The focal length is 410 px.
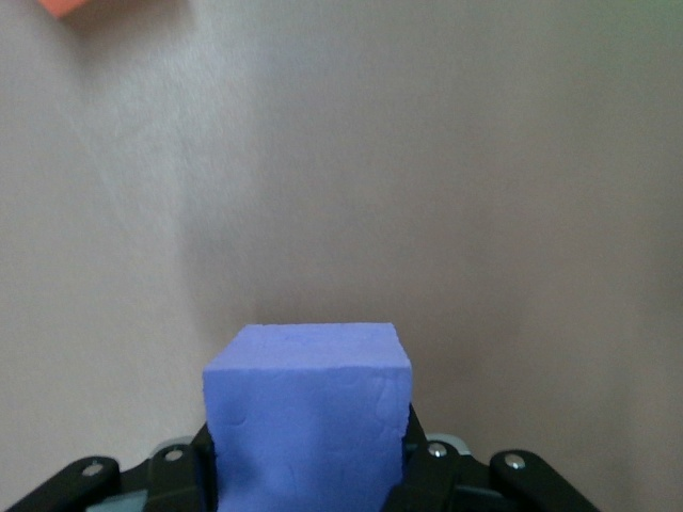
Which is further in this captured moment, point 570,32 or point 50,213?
point 570,32

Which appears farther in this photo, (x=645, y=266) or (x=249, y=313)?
(x=645, y=266)

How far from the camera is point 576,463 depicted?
22.2 centimetres

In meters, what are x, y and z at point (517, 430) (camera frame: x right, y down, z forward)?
(0.091, 0.091, 0.216)

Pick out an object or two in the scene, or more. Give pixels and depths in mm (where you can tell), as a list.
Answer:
- purple block (307,428): 123 mm
- orange block (64,5)

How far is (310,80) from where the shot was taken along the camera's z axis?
196 mm

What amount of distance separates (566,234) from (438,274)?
0.074m

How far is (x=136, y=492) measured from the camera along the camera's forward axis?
104 mm

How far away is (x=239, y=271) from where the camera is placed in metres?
0.192

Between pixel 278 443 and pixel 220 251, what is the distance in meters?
0.097

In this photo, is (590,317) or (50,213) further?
(590,317)

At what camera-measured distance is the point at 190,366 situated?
18.9cm

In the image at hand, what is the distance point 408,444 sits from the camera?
120 mm

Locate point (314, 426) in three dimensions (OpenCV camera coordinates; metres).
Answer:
(-0.009, 0.050, 0.123)

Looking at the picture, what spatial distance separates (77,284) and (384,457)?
150mm

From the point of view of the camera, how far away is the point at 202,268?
19.0 centimetres

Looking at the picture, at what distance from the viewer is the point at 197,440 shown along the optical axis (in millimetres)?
123

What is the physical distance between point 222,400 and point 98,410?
98 mm
